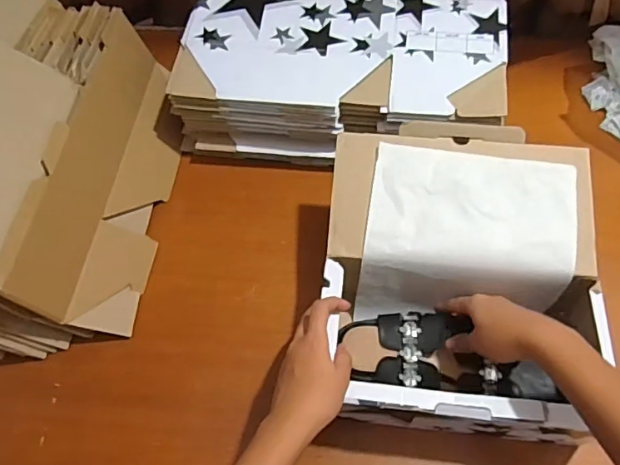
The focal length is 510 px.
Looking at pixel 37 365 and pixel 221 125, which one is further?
pixel 221 125

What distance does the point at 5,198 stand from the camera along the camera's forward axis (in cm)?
55.3

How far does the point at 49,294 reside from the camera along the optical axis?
1.873 feet

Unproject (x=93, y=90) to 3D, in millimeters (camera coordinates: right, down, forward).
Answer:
(-273, -180, 641)

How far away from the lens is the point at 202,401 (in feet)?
1.965

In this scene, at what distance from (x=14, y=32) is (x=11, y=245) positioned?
28.1cm

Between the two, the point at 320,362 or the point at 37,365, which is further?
the point at 37,365

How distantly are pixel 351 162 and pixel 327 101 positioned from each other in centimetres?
11.1

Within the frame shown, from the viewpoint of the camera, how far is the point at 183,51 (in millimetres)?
688

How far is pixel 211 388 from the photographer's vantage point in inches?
23.85

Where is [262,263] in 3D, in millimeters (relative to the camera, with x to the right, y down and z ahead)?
(-62, 40, 676)

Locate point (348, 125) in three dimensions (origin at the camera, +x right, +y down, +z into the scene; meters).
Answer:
(0.051, -0.144, 0.678)

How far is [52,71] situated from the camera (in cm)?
60.7

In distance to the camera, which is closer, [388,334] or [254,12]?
[388,334]

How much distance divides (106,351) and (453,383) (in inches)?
15.81

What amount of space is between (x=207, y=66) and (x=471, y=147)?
354 mm

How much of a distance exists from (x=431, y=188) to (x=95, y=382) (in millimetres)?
447

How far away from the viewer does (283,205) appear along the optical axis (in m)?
0.710

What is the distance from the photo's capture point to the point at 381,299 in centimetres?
60.0

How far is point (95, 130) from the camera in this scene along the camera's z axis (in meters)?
0.644

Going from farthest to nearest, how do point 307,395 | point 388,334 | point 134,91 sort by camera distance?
point 134,91 → point 388,334 → point 307,395

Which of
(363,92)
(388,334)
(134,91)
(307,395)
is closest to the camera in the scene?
(307,395)

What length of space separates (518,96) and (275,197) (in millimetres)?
415
